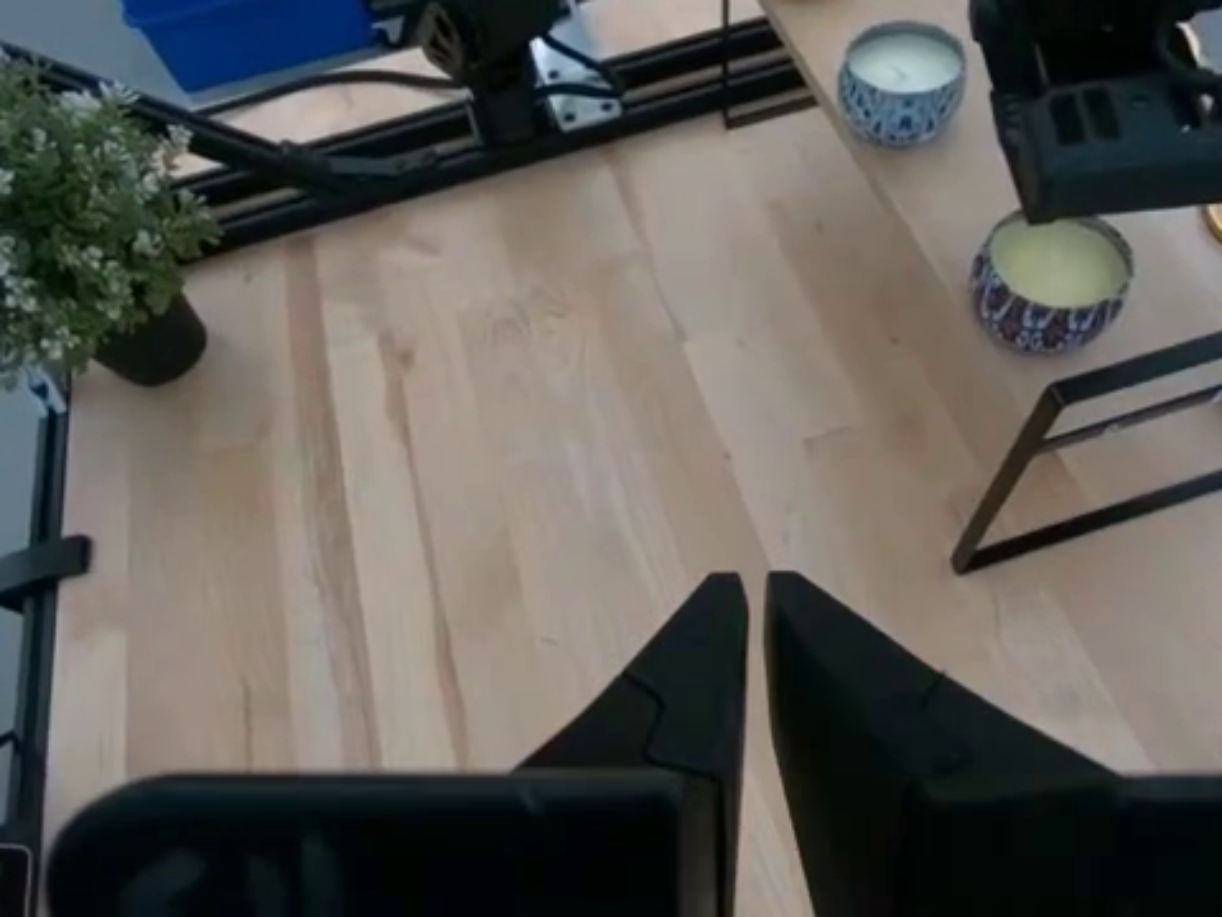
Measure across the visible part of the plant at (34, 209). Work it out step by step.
Physical size ≈ 16.1 cm
Edge pixels: (34, 67), (34, 368)
Apparent size = 368 - 67 = 301 px
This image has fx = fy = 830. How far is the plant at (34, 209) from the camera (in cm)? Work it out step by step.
Depth = focal length * physical size / apparent size = 830 * 16.1 / 301 = 44.4 cm
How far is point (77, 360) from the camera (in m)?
0.458
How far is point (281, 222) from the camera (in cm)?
63.6
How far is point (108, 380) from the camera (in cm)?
58.8
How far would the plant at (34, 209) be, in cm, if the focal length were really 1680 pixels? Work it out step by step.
Depth = focal length * physical size / apparent size = 1680 * 16.1 / 301 = 89.9 cm
